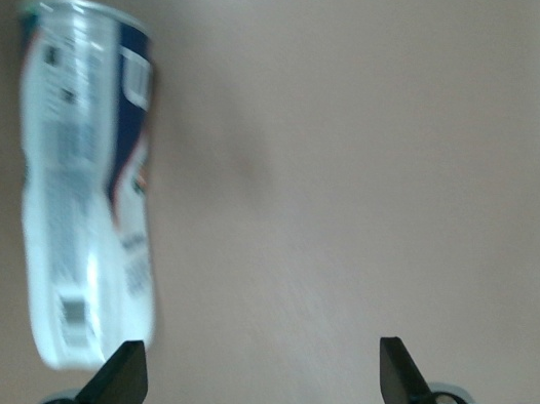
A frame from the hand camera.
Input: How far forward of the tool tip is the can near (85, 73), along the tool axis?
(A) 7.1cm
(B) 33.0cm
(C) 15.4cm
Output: A
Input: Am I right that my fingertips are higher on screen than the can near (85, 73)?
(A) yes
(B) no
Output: B
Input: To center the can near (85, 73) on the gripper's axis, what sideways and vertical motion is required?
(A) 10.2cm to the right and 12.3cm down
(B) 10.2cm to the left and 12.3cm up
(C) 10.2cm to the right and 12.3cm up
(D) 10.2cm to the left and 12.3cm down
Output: B
